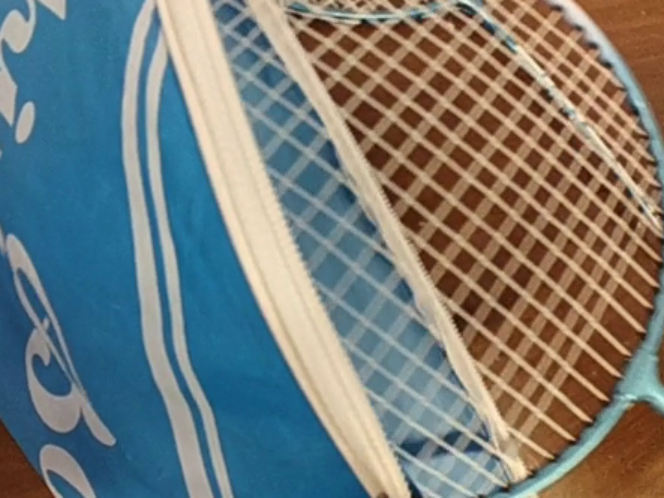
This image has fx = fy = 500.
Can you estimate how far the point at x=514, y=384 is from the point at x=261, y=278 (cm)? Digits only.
16.8

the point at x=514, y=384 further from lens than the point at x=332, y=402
yes

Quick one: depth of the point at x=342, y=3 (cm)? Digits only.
23.4

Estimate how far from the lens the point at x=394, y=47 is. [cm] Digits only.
23.9

